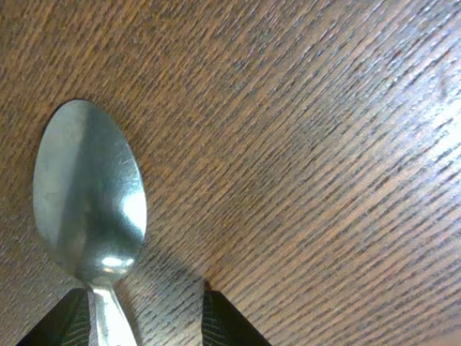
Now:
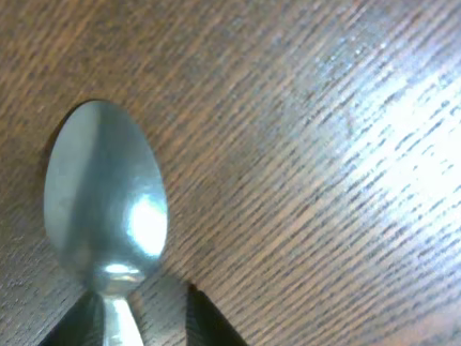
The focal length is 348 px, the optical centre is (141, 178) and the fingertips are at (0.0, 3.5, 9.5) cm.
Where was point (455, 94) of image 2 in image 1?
out of view
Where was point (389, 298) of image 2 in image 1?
out of view
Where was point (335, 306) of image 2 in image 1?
[415, 288]
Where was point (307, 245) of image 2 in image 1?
[386, 220]
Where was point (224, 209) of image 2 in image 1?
[293, 182]
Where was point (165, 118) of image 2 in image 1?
[233, 86]
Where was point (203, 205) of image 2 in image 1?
[272, 177]
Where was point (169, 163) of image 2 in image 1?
[238, 133]
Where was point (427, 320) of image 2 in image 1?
out of view
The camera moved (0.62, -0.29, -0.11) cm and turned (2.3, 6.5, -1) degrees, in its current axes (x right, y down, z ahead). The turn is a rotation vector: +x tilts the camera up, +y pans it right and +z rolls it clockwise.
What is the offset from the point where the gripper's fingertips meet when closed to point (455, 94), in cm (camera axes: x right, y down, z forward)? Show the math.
Same point in image 1: out of view, so can't triangulate
Depth ≈ 7.6 cm
Right of the camera = (x − centre x) × depth / focal length = (455 − 141) × 7.6 / 348 = 6.9 cm
Down from the camera = (y − centre y) × depth / focal length = (94 − 178) × 7.6 / 348 = -1.8 cm
From the fingertips = (right, down, depth) − fingertips = (6.9, -1.8, 7.6) − (0.0, 3.5, 9.5) = (6.9, -5.3, -1.9) cm
Between the fingers? no
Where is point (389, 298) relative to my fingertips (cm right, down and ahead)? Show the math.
Same point in image 1: out of view, so can't triangulate
Depth ≈ 9.6 cm
Right of the camera = (x − centre x) × depth / focal length = (389 − 141) × 9.6 / 348 = 6.8 cm
Down from the camera = (y − centre y) × depth / focal length = (298 − 178) × 9.6 / 348 = 3.3 cm
From the fingertips = (right, down, depth) − fingertips = (6.8, 3.3, 9.6) − (0.0, 3.5, 9.5) = (6.8, -0.2, 0.1) cm
Between the fingers? no
